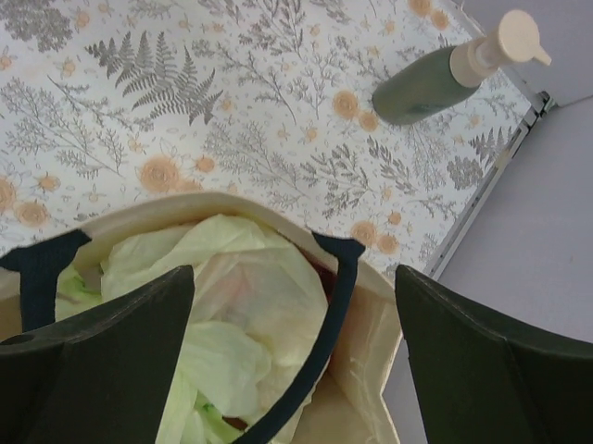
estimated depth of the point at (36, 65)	39.8 centimetres
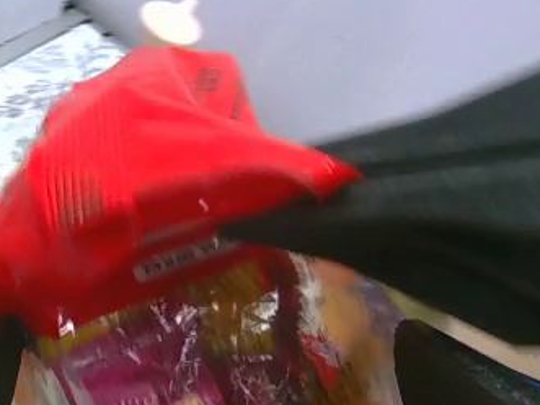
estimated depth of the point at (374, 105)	72.6 centimetres
